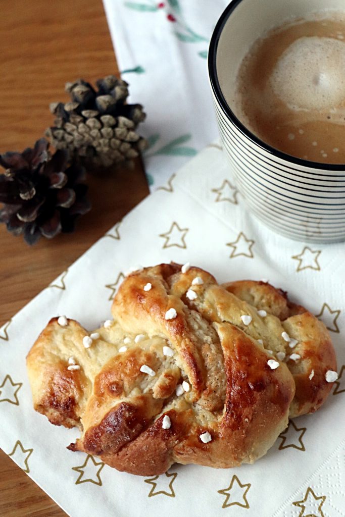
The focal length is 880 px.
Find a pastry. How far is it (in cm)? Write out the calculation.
Pixel: (184, 370)
Opposite edges: (33, 389), (333, 354)
Size in the image = √((333 − 33)² + (389 − 354)²) = 302 px
Physical size ≈ 12.3 cm
Depth = focal length × physical size ÷ size in the image = 880 × 12.3 ÷ 302 = 35.8 cm
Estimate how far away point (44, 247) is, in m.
0.418
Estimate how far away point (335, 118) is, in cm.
36.7
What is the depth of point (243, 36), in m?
0.382
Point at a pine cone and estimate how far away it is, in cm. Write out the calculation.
Pixel: (98, 123)
Opposite edges: (51, 103), (146, 145)
Size in the image = √((146 − 51)² + (145 − 103)²) = 104 px
Physical size ≈ 4.9 cm
Depth = focal length × physical size ÷ size in the image = 880 × 4.9 ÷ 104 = 41.5 cm
